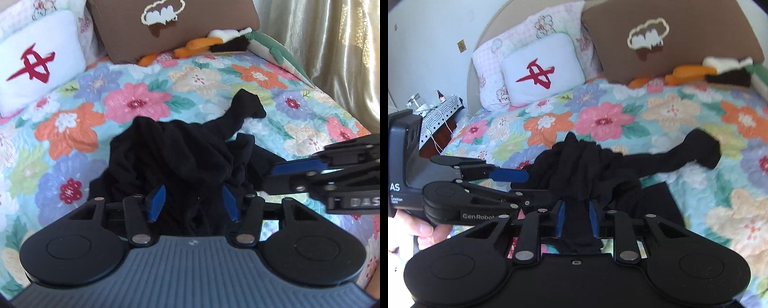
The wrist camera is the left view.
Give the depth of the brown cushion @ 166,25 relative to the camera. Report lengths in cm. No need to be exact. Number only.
45
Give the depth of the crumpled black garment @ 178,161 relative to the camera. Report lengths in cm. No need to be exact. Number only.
20
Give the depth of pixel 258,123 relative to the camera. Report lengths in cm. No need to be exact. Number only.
37
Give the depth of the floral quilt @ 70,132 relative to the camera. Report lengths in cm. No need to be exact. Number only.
28
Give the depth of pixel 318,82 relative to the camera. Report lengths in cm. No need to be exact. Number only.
74
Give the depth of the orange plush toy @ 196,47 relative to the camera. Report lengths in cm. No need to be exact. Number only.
50
